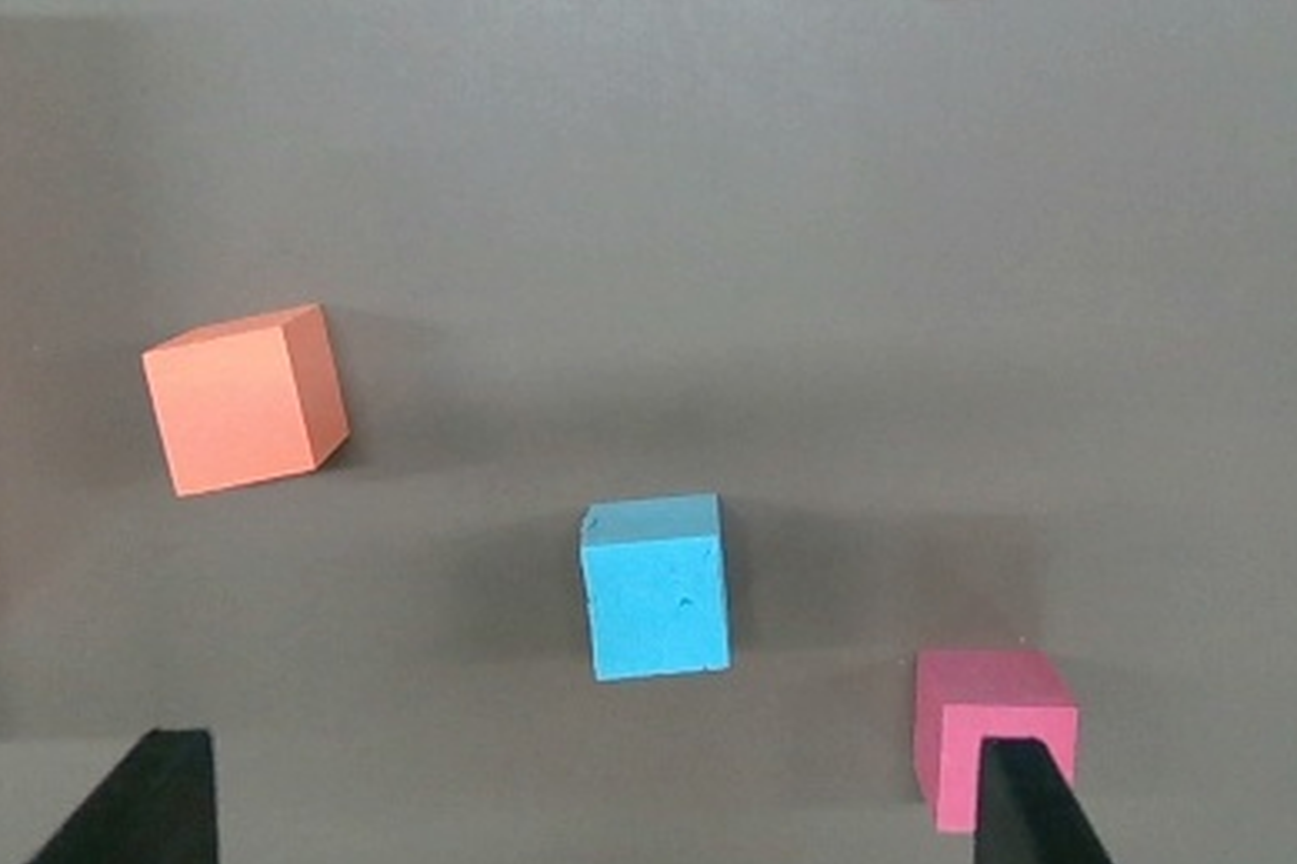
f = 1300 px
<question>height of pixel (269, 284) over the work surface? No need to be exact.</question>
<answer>About 0.00 m</answer>
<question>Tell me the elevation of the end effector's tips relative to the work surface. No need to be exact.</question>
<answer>About 0.43 m</answer>
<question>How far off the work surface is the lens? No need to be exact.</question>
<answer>About 0.58 m</answer>
